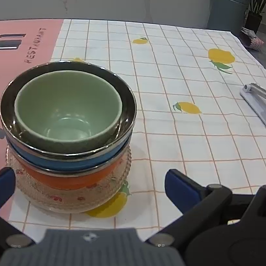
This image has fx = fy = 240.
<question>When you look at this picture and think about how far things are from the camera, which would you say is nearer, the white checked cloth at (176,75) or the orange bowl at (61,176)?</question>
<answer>The orange bowl.</answer>
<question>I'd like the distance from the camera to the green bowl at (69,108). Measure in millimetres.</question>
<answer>245mm.</answer>
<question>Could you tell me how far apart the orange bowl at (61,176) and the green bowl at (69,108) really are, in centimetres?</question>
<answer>7.9cm.</answer>
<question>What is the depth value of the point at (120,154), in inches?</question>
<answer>8.7in.</answer>
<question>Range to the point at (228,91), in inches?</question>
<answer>18.4in.</answer>
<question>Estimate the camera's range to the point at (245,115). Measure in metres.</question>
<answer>0.423m.</answer>
